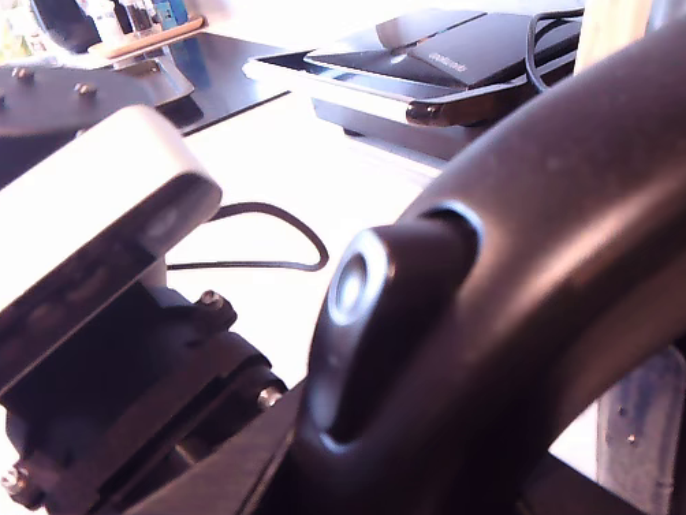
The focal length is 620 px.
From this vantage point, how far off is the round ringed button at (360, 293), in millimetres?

Close to 80 millimetres.

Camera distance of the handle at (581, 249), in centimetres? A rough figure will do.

Depth: 7 centimetres.

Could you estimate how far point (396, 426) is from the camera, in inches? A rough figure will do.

Its depth is about 3 inches.

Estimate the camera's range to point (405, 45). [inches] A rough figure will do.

It's about 24 inches away.

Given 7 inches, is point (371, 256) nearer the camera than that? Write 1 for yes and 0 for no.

1

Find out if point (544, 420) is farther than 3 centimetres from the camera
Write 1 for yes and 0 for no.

1

